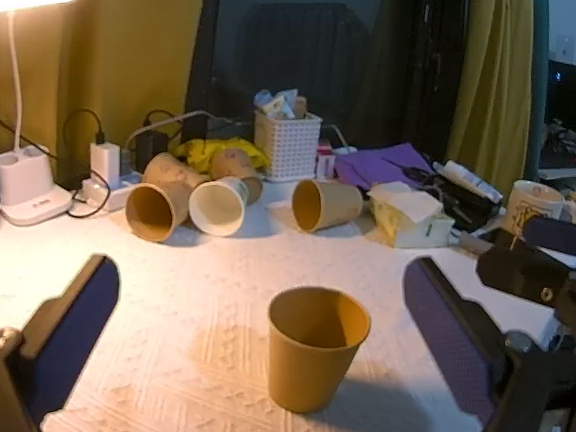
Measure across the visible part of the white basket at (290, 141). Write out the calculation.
True span ≈ 10.9 cm
Edge pixels: (258, 146), (316, 149)
Apparent span = √((316 - 258)² + (149 - 146)²) = 58 px
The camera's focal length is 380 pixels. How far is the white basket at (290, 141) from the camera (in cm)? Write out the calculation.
Distance = focal length × true span / apparent span = 380 × 10.9 / 58 = 71.4 cm
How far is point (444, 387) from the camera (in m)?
0.25
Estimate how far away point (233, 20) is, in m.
0.74
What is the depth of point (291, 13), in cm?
85.4
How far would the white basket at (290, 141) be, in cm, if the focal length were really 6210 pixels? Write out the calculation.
Distance = focal length × true span / apparent span = 6210 × 10.9 / 58 = 1167.1 cm
